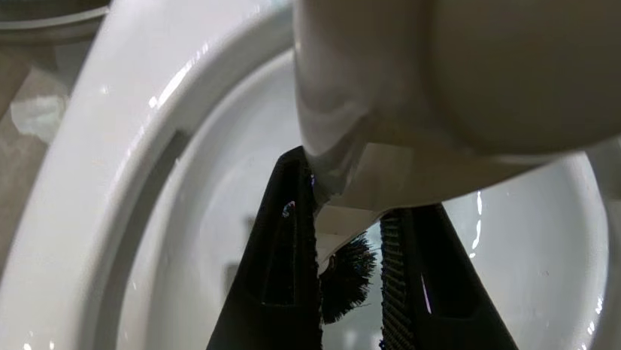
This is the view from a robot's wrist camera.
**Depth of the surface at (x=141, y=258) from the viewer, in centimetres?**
The surface at (x=141, y=258) sits about 29.4cm away.

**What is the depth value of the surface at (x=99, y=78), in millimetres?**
About 241mm.

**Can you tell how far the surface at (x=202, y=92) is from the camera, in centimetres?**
It's roughly 26.6cm from the lens.

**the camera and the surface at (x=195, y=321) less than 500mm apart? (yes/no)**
Yes

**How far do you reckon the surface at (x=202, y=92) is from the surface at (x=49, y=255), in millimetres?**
Around 115mm.

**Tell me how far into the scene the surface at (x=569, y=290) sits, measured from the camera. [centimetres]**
The camera is 31.0cm from the surface at (x=569, y=290).

